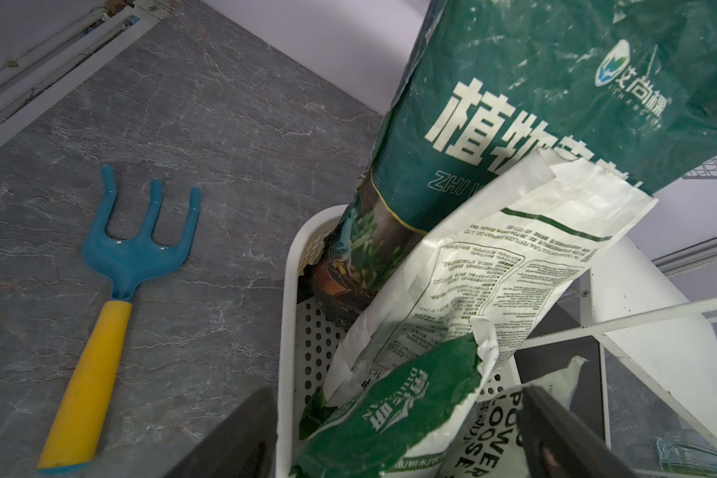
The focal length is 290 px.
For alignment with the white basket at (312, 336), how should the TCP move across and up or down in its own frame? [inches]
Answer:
You'd move 3.4 inches to the left and 5.4 inches down.
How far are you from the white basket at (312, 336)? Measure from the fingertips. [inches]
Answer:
Looks like 9.1 inches.
